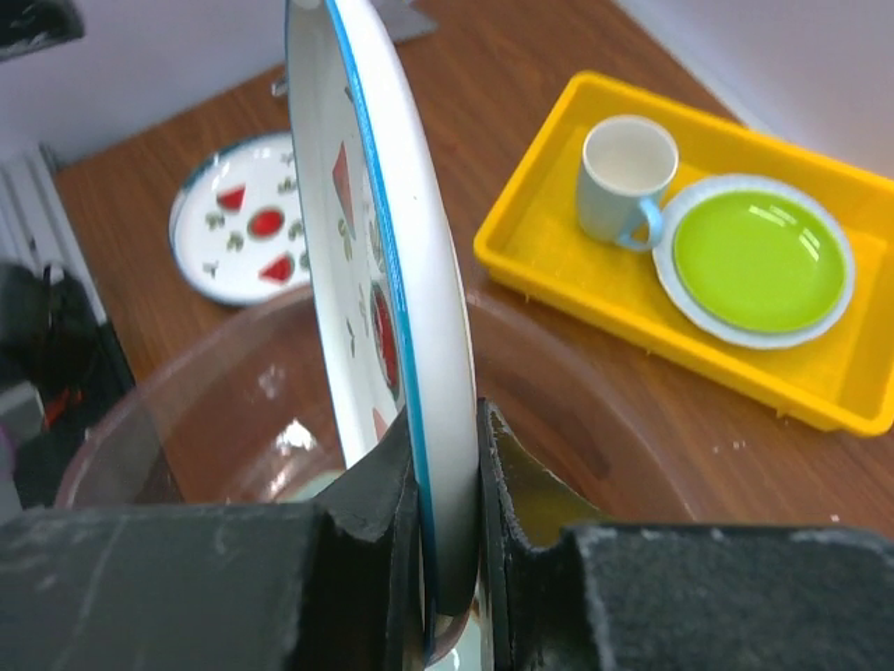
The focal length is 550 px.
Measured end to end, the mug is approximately 0.114m.
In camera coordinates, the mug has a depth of 0.506m.
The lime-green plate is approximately 0.153m in width.
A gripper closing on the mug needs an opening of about 0.073m.
